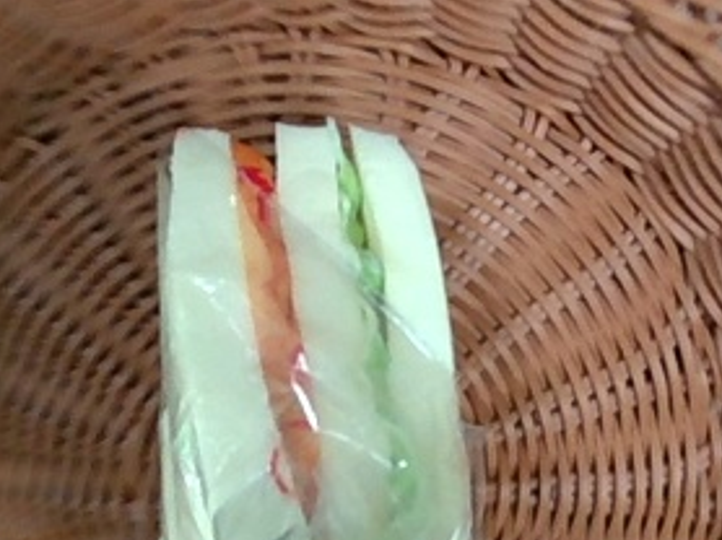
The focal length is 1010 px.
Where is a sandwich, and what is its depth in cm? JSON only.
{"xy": [302, 416], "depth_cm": 14.9}
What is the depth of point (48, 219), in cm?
24.3
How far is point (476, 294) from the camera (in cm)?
24.5
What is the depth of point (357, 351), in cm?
15.4
